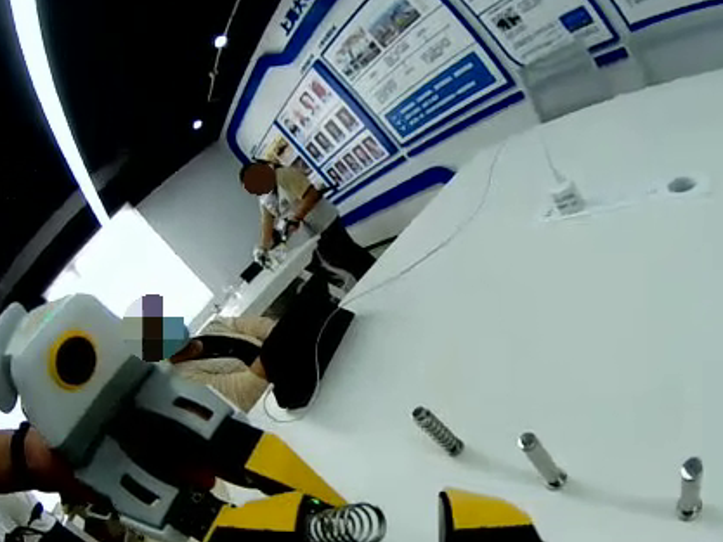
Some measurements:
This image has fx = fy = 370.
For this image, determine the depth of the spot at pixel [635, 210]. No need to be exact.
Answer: Around 1 ft
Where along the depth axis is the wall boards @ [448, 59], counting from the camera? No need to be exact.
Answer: Around 7 ft
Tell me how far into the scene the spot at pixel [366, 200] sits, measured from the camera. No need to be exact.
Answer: Around 12 ft
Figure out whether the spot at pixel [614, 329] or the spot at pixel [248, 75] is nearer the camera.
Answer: The spot at pixel [614, 329]
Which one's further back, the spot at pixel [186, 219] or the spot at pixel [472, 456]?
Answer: The spot at pixel [186, 219]
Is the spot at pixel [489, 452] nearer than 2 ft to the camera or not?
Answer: Yep
